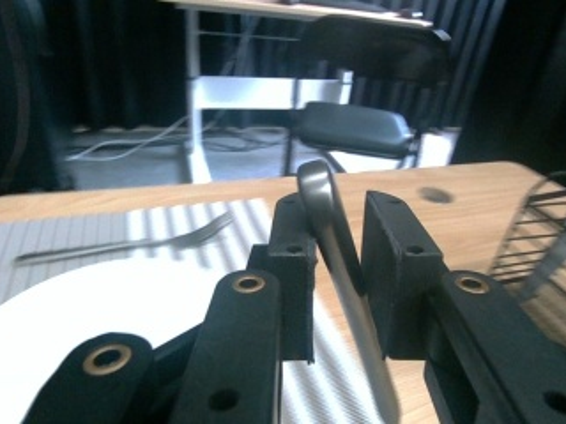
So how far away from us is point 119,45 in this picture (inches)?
75.0 in
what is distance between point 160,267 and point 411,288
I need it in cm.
29.2 cm
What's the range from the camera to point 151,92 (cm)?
207.0 cm
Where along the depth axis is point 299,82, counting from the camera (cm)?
116.3 cm
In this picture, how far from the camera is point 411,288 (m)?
0.076 m
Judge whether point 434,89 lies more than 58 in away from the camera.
no
